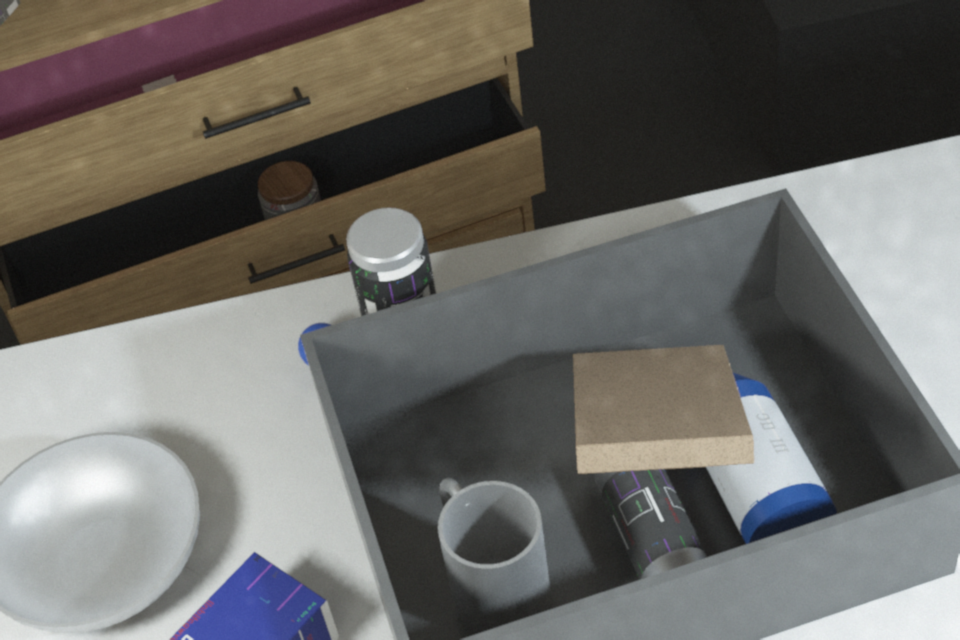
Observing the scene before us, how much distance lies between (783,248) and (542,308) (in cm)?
20.3

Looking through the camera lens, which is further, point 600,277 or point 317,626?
point 600,277

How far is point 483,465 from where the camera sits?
4.030 ft

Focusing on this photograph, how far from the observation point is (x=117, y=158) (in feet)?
6.562

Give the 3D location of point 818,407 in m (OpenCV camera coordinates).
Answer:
(0.268, 0.069, 1.233)

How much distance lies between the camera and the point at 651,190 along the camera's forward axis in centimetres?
275.0

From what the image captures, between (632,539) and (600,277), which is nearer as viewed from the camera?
(632,539)

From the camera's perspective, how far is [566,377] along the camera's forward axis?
4.193ft

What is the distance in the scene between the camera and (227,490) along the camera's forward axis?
1241mm

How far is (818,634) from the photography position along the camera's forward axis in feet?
3.629

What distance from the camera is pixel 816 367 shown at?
4.131ft

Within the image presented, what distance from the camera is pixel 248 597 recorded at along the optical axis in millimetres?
1111

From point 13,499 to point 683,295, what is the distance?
0.559m

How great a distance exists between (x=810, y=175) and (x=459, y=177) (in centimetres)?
92.0

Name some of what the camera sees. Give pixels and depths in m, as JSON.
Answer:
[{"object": "mug", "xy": [489, 539], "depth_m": 1.146}]

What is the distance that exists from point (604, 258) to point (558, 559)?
0.236 meters

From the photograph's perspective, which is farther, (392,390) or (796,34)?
(796,34)

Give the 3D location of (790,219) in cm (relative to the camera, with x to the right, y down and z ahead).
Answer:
(24.4, -7.9, 122.1)
